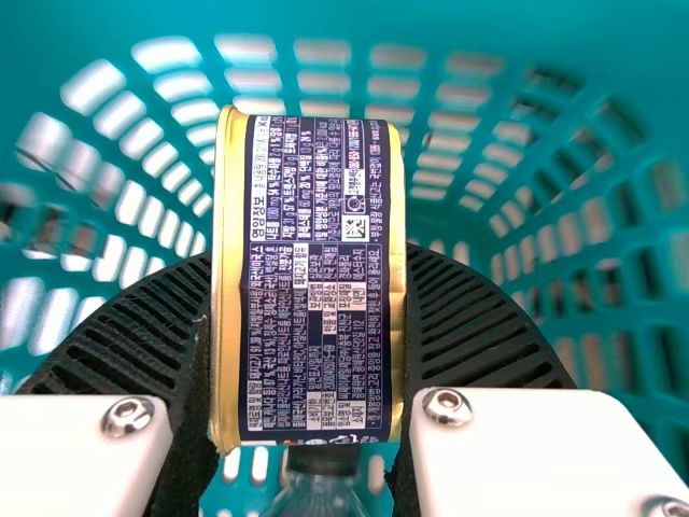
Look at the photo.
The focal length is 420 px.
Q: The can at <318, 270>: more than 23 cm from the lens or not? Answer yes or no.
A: no
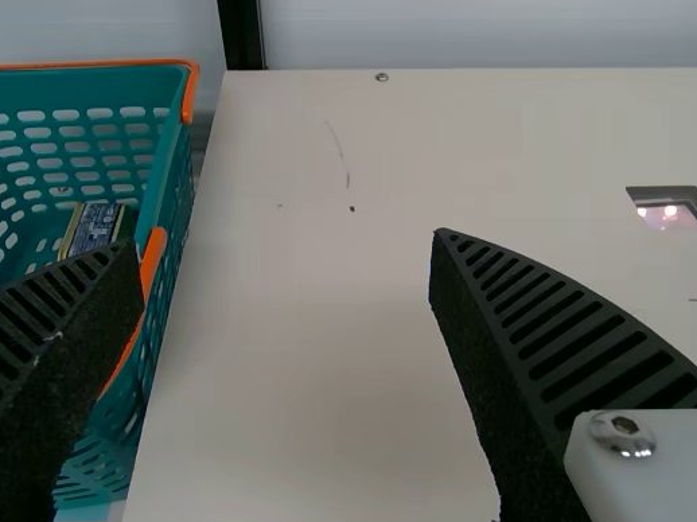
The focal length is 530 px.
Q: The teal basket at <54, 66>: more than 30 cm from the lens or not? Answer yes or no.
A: yes
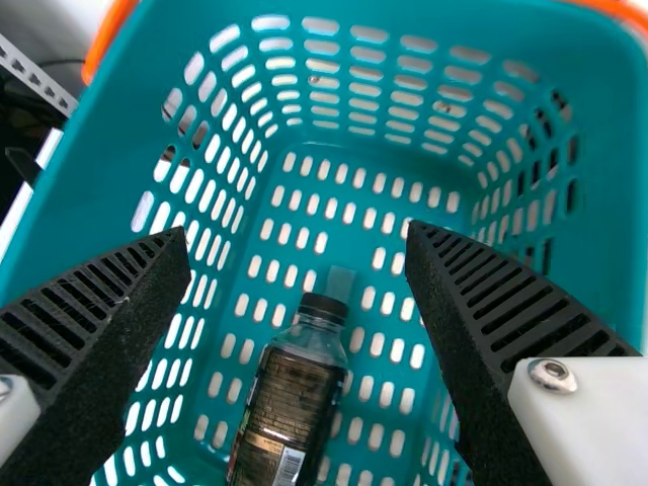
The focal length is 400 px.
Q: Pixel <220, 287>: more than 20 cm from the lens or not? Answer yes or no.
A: yes
